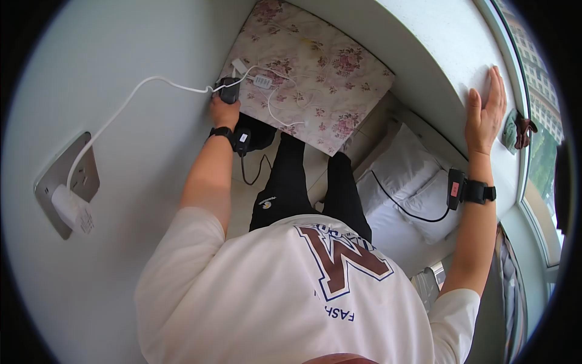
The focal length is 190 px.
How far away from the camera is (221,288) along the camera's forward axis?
16.0 centimetres

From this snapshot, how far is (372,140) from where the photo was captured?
3.367ft

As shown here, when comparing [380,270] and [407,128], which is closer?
[380,270]

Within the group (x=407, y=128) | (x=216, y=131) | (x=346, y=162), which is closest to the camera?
(x=216, y=131)

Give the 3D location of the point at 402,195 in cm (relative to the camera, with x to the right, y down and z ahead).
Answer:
(56.1, 3.3, 76.8)

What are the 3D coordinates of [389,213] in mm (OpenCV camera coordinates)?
(537, 130, 856)

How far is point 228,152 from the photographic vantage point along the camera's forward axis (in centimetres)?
38.3

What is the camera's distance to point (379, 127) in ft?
3.172

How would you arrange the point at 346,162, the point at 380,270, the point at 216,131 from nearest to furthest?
the point at 380,270
the point at 216,131
the point at 346,162

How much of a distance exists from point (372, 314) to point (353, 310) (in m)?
0.025

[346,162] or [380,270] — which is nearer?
[380,270]

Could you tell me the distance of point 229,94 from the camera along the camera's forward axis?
47.2cm

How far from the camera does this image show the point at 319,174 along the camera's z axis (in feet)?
4.199

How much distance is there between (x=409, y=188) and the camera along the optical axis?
734mm

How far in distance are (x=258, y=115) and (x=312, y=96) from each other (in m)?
0.187

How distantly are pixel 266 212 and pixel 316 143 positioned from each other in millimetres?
305

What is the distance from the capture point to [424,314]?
0.148 metres

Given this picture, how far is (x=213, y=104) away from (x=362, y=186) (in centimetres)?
84.0

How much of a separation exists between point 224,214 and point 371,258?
9.57 inches

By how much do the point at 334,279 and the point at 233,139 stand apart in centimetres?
36.0

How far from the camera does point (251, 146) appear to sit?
87.3cm

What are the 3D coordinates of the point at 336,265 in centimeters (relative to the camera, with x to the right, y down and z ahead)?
(6.7, 10.1, 22.3)
